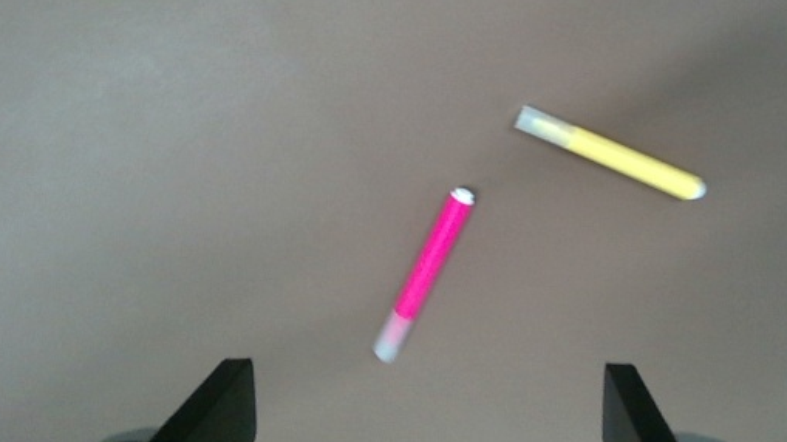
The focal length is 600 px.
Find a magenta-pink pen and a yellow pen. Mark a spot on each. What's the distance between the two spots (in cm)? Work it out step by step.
Magenta-pink pen: pixel (444, 234), depth ~ 39.8 cm
Yellow pen: pixel (681, 184), depth ~ 39.7 cm
Offset across the image ~ 16.0 cm
Depth offset = 39.8 - 39.7 = 0.1 cm
Distance = sqrt(offset across the image**2 + depth offset**2) = sqrt(16.0**2 + 0.1**2) = 16.0 cm
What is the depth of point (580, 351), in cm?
43.5
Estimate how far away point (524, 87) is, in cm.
38.3
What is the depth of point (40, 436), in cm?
43.3
